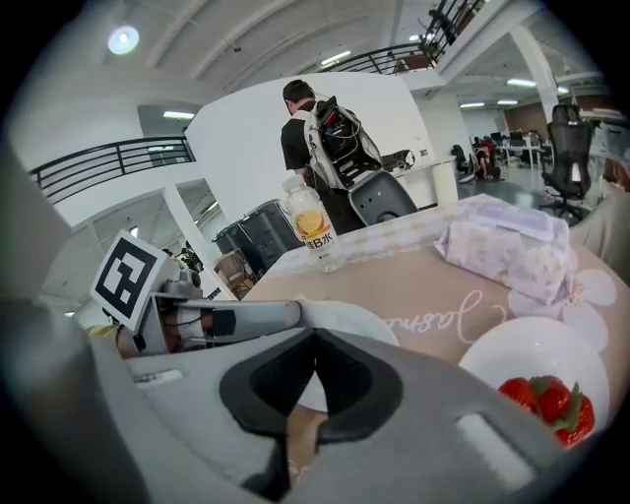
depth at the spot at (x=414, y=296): 16 cm
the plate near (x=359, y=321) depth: 15 cm
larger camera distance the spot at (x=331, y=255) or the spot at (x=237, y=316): The spot at (x=331, y=255)
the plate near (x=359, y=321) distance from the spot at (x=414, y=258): 14 cm
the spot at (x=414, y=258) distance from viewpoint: 21 cm
